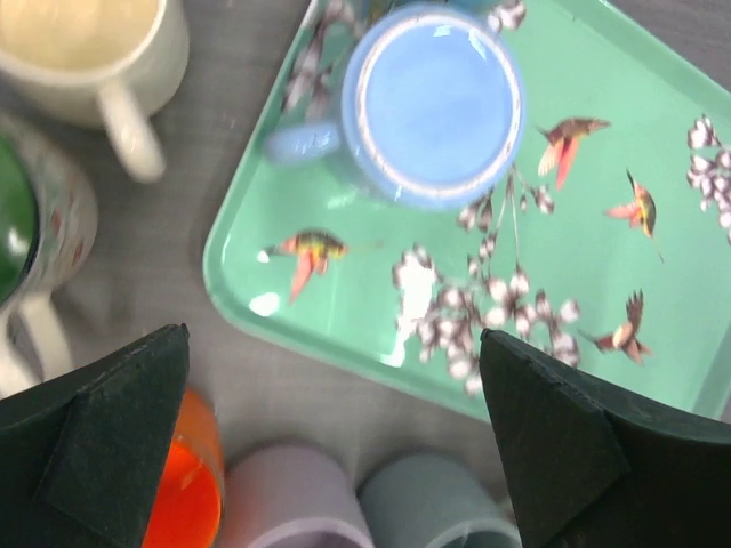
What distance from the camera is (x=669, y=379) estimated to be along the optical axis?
1.425ft

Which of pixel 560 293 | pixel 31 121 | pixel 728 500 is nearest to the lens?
pixel 728 500

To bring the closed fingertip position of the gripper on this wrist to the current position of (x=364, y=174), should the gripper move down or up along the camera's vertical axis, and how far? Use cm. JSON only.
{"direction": "up", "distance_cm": 6.9}

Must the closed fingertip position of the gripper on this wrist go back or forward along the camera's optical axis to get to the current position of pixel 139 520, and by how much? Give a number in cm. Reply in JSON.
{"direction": "back", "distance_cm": 3.9}

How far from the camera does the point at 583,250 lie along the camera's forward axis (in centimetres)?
39.0

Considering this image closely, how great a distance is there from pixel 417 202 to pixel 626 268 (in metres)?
0.24

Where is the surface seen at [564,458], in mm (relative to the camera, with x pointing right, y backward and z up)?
(38, -95, -35)

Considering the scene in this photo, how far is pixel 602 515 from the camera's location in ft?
0.27

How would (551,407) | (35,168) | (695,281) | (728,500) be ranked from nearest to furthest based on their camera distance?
(728,500)
(551,407)
(35,168)
(695,281)

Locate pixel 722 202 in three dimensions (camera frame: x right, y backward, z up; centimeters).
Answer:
(30.0, -42.7, 6.0)

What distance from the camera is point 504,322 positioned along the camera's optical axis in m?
0.38

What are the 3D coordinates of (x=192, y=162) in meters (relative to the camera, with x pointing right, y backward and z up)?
(-0.107, -0.300, 0.069)

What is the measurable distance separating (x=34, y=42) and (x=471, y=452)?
375mm

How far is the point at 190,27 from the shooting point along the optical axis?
291 mm

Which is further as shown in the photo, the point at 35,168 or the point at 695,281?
the point at 695,281

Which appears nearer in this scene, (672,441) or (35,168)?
(672,441)

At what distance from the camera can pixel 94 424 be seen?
3.50 inches

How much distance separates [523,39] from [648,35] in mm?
96

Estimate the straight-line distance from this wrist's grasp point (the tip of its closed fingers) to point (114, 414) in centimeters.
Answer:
6.7

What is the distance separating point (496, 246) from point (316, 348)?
151 millimetres

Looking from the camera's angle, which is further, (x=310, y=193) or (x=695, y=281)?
(x=695, y=281)

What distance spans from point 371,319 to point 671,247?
263 mm

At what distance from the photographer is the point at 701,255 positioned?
1.403ft

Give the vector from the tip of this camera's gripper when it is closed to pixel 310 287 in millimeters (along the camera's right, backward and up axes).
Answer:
(-27, -180, 10)

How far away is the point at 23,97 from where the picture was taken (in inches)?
10.46

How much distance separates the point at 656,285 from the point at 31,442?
451 mm

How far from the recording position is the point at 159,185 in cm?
29.6
